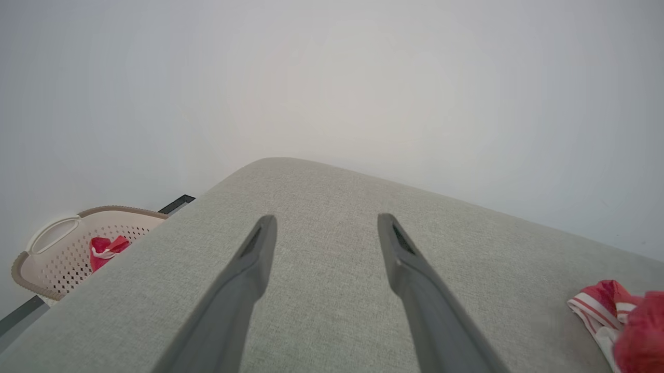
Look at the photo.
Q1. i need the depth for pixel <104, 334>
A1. Pixel <104, 334> sits about 17.9 cm away.

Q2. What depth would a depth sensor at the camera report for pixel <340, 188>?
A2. Looks like 37.9 cm.

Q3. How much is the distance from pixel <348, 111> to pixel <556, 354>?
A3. I get 46.8 cm.

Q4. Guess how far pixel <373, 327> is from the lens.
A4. That's 20.5 cm.

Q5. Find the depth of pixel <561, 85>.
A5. It's about 43.8 cm away.

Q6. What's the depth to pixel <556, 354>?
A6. Depth: 19.2 cm.

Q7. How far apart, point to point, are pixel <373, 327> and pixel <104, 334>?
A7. I get 20.5 cm.

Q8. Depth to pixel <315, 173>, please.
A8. It's 41.3 cm away.

